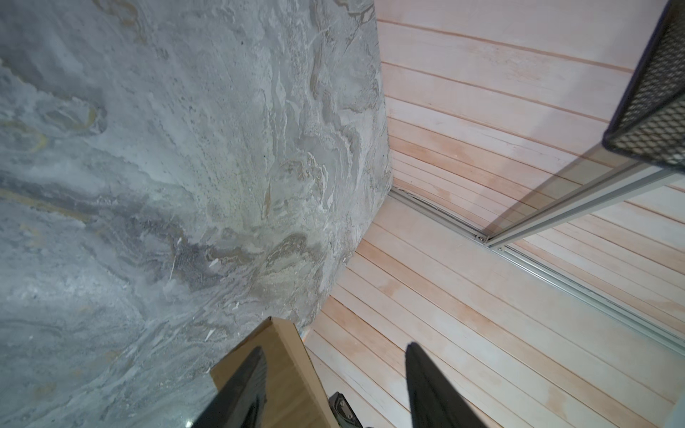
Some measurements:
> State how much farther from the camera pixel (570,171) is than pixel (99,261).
0.218 m.
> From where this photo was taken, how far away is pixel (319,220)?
0.489 m.
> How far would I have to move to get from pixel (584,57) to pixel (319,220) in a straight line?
0.412 m.
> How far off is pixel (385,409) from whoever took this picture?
0.816 m.
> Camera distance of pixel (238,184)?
0.266 m.
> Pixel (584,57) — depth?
0.255 m.
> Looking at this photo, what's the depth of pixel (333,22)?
0.270 m.
